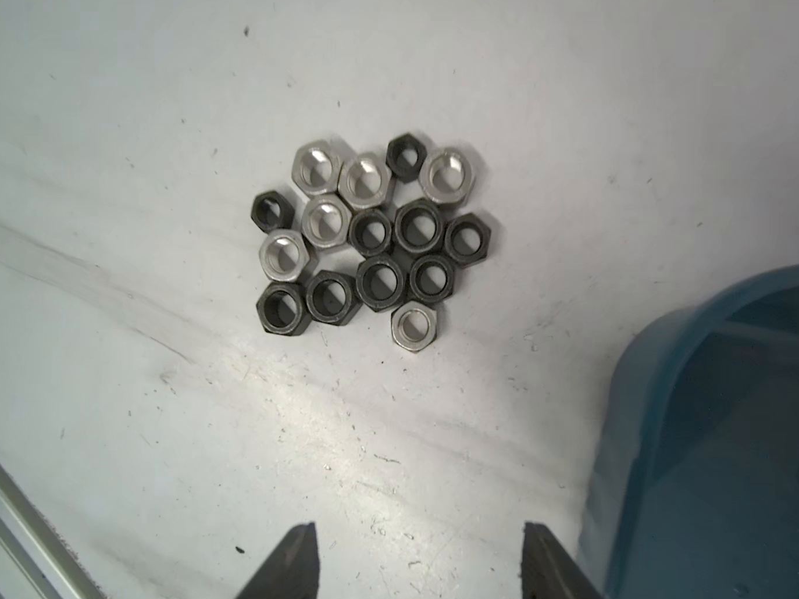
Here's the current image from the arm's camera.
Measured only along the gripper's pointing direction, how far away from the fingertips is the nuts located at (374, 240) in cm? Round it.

About 12 centimetres, forward only.

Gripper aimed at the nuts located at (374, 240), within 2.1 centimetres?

No.

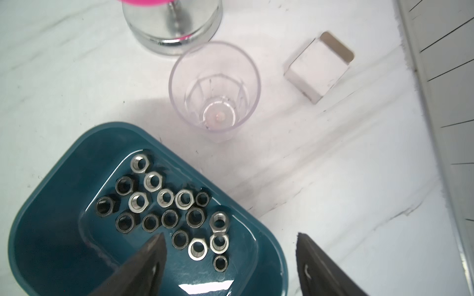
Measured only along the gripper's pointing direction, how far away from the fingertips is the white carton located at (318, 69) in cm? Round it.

About 19 centimetres, forward only.

